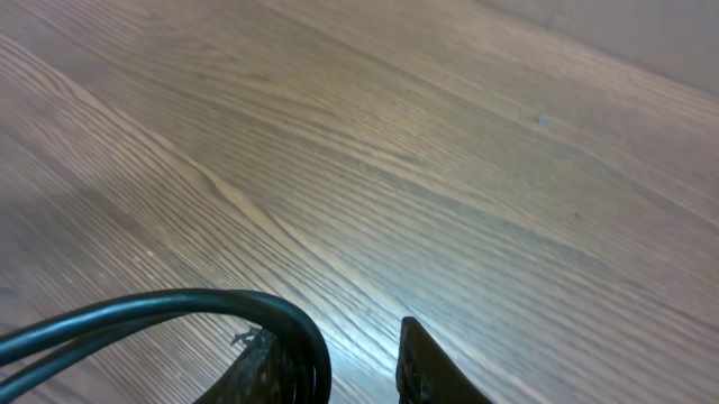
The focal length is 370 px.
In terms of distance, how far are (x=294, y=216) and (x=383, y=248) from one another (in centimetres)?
8.0

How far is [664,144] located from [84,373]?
1.739 feet

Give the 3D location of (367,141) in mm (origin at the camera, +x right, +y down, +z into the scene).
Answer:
(11, -56, 347)

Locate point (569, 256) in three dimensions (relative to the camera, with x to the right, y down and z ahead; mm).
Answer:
(174, 46, 297)

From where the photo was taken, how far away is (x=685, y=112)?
0.371 m

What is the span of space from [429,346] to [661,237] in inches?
13.23

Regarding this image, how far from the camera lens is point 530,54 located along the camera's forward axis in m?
0.408

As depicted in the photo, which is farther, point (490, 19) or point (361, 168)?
point (490, 19)

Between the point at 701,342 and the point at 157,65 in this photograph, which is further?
the point at 157,65

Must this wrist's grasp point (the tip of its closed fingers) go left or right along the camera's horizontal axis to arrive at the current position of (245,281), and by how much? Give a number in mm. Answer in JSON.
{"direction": "left", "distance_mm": 87}

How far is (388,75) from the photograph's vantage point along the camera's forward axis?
388mm

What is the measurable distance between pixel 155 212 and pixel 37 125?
0.553 feet

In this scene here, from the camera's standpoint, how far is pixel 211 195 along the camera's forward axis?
319mm

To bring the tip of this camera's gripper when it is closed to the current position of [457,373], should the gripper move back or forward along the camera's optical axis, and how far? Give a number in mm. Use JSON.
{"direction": "back", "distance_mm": 31}

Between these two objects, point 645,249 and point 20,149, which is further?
point 20,149

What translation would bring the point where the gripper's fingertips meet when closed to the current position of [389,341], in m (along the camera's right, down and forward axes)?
(0.024, 0.068, 0.170)

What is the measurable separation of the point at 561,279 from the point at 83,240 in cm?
38.9

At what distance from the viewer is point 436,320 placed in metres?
0.272

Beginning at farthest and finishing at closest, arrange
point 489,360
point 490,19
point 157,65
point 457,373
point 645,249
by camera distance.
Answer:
point 490,19 > point 157,65 > point 645,249 > point 489,360 > point 457,373

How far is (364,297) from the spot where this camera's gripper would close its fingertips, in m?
0.189

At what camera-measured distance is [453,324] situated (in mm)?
271

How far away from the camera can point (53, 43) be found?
0.407 m

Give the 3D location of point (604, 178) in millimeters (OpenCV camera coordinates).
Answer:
(228, -20, 332)

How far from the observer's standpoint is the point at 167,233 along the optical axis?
0.302 meters

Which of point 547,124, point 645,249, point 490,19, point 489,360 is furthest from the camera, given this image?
point 490,19

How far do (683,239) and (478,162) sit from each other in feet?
0.592

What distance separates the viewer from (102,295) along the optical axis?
0.277 metres
